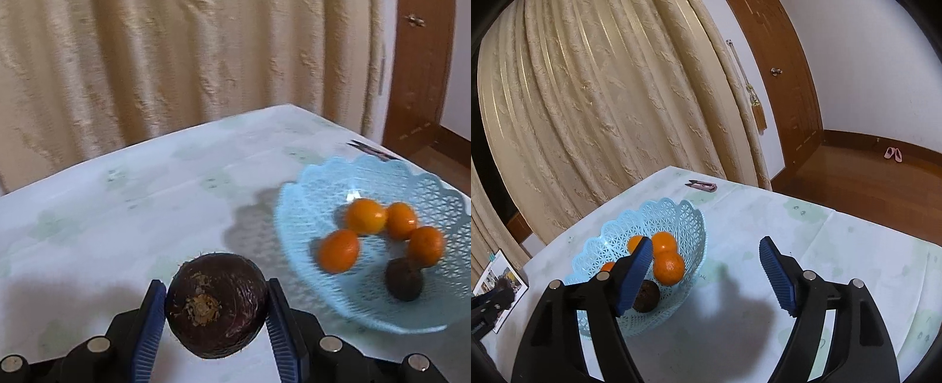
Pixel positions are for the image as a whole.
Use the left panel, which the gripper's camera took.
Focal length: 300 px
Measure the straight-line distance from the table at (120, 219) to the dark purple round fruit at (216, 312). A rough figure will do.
Approx. 0.26 meters.

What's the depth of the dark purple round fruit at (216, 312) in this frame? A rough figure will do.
Approx. 0.10 meters.

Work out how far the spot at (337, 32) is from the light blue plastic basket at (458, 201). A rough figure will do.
Approx. 0.75 meters.

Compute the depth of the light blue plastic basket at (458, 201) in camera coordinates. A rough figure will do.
Approx. 0.26 meters.

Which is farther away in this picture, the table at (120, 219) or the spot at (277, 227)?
The table at (120, 219).

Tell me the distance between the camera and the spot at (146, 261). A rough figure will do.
Approx. 0.28 meters.

